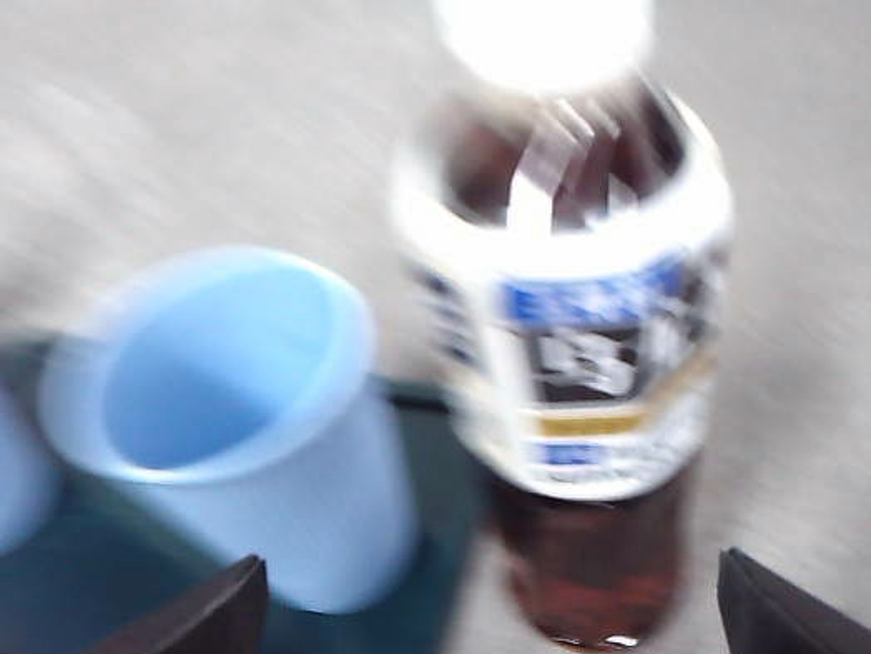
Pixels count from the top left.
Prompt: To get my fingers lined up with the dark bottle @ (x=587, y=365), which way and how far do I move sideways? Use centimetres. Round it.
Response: It's 2 cm to the right.

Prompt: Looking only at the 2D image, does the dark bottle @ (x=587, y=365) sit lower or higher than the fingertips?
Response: The dark bottle @ (x=587, y=365) is higher in the 2D image.

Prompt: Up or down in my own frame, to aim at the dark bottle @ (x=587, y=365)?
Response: Camera frame says up.

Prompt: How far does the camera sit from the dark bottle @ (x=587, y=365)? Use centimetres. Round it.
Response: Looks like 14 cm.

